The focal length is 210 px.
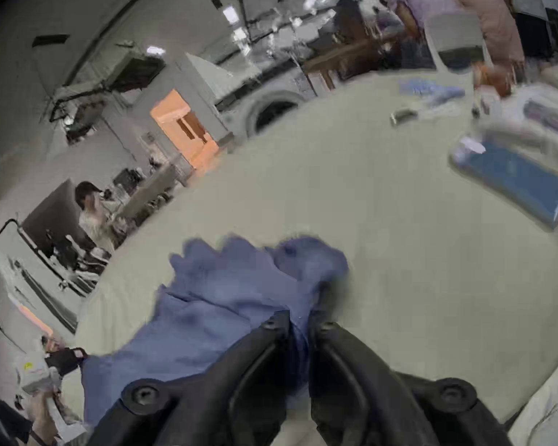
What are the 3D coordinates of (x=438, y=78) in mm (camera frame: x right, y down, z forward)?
(443, -419, 367)

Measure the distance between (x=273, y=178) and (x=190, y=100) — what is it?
243.20 inches

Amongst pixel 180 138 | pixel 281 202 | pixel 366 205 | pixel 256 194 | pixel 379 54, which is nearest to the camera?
pixel 366 205

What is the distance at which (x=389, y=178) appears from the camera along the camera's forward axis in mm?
230

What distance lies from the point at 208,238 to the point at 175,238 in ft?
0.645

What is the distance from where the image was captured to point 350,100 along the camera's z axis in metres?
0.560

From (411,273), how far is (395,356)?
0.069m

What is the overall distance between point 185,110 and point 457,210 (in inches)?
258.88

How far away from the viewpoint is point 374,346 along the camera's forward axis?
12.4 centimetres

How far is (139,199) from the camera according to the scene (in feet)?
3.869

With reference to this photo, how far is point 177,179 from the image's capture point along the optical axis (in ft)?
4.227

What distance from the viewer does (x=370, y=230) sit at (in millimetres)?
197

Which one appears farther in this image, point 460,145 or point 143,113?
point 143,113

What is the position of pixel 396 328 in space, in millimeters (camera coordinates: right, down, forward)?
(86, 79, 123)

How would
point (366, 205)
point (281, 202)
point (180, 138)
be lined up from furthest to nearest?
point (180, 138) > point (281, 202) > point (366, 205)

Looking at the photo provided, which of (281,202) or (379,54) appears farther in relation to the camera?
(379,54)

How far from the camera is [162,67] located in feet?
13.660

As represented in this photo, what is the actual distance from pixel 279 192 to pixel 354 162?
0.454ft

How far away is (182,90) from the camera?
15.364 ft

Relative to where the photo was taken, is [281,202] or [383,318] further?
[281,202]

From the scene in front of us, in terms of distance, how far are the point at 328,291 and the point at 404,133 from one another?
28.0 cm

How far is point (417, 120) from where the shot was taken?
278mm

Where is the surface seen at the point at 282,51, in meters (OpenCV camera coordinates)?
(-0.007, -1.253, 1.169)
